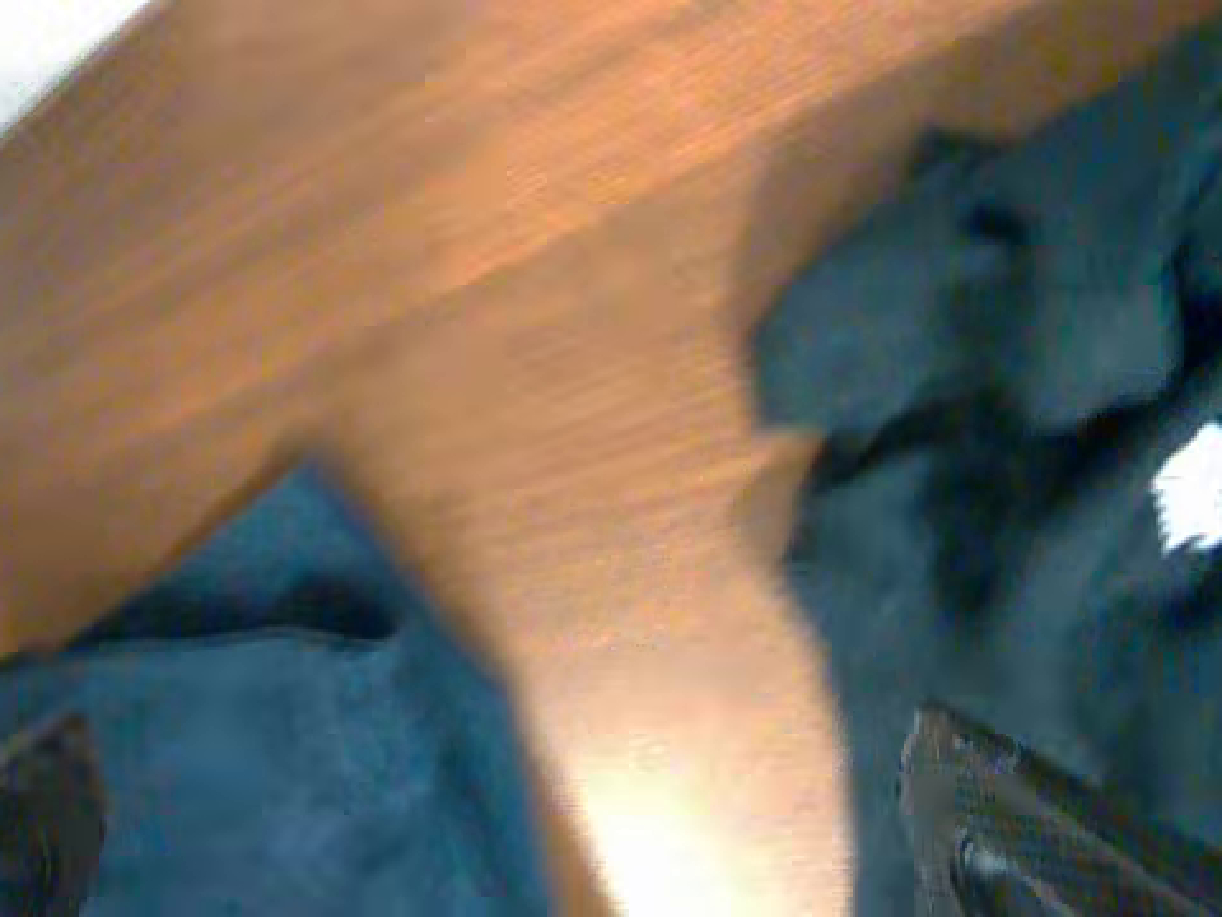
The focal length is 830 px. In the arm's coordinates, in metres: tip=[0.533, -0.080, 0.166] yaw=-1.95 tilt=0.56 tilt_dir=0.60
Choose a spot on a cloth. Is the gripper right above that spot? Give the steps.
Cloth: at (1047, 329)
Spot straight below the gripper: (765, 501)
Error right in the image ≈ 0.064 m
Error up in the image ≈ 0.050 m
Image right, in the arm's axes = (cos(yaw), sin(yaw)) = (cos(-1.95), sin(-1.95)) = (-0.370, -0.929)
Image up, in the arm's axes = (-sin(yaw), cos(yaw)) = (0.929, -0.370)
Move = error right × image right + error up × image up = 0.064 × (-0.370, -0.929) + 0.050 × (0.929, -0.370) = (0.023, -0.078) m
New position = tip + move = (0.533, -0.080) + (0.023, -0.078) = (0.556, -0.158) m
Length of the move = √(0.023² + (-0.078)²) = 0.081 m
Lined up (within 0.02 m)? 0.081 ≥ 0.02, so no
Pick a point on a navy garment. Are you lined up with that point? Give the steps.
Navy garment: at (316, 788)
Spot straight below the gripper: (765, 501)
Error right in the image ≈ -0.141 m
Error up in the image ≈ -0.112 m
Image right, in the arm's axes = (cos(yaw), sin(yaw)) = (cos(-1.95), sin(-1.95)) = (-0.370, -0.929)
Image up, in the arm's axes = (-sin(yaw), cos(yaw)) = (0.929, -0.370)
Move = error right × image right + error up × image up = -0.141 × (-0.370, -0.929) + (-0.112) × (0.929, -0.370) = (-0.052, 0.172) m
New position = tip + move = (0.533, -0.080) + (-0.052, 0.172) = (0.481, 0.092) m
Length of the move = √((-0.052)² + 0.172²) = 0.180 m
Lined up (within 0.02 m)? 0.180 ≥ 0.02, so no
